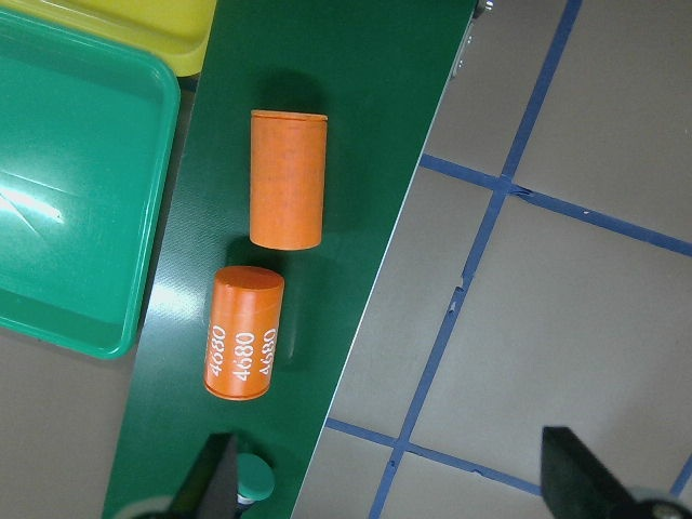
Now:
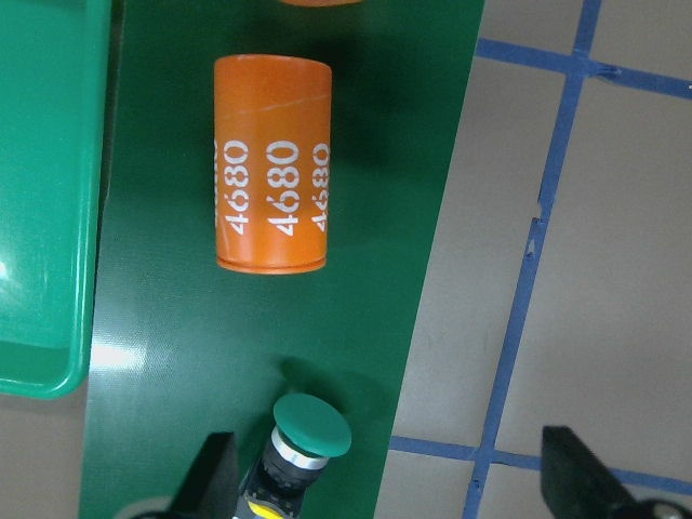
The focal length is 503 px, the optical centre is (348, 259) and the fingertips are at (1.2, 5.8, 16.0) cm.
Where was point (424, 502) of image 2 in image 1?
[354, 469]
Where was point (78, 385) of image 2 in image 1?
[126, 353]
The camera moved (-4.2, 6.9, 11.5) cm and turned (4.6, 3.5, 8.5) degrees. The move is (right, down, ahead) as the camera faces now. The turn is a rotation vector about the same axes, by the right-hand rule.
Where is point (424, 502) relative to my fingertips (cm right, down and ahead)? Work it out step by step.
In image 1: (354, 469)
Lens distortion: small
With the camera's turn undone = (354, 469) rotated by (-4.6, -3.5, -8.5) degrees = (358, 517)
Disparity in x = 358 - 424 = -66 px
Pixels from centre = 358 - 348 = 10 px
Depth = (focal length × move right - pixels from centre × move ahead) / disparity = (503 × (-4.2) - 10 × 11.5) / (-66) = (-2112.6 - 115) / (-66) = -2227.6 / (-66) = 33.8 cm
Right of the camera = (x - centre x) × depth / focal length = (424 - 348) × 33.8 / 503 = 5.1 cm
Down from the camera = (y - centre y) × depth / focal length = (502 - 259) × 33.8 / 503 = 16.3 cm
Offset = (right, down, depth) - fingertips = (5.1, 16.3, 33.8) - (1.2, 5.8, 16.0) = (3.9, 10.5, 17.8) cm
Between the fingers? no
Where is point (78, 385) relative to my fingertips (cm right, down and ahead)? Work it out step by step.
In image 1: (126, 353)
Lens distortion: small
With the camera's turn undone = (126, 353) rotated by (-4.6, -3.5, -8.5) degrees = (103, 435)
Disparity in y = 435 - 385 = 50 px
Pixels from centre = 435 - 259 = 176 px
Depth = (focal length × move down - pixels from centre × move ahead) / disparity = (503 × 6.9 - 176 × 11.5) / 50 = (3470.7 - 2024) / 50 = 1446.7 / 50 = 28.9 cm
Right of the camera = (x - centre x) × depth / focal length = (78 - 348) × 28.9 / 503 = -15.5 cm
Down from the camera = (y - centre y) × depth / focal length = (385 - 259) × 28.9 / 503 = 7.2 cm
Offset = (right, down, depth) - fingertips = (-15.5, 7.2, 28.9) - (1.2, 5.8, 16.0) = (-16.7, 1.4, 12.9) cm
Between the fingers? no
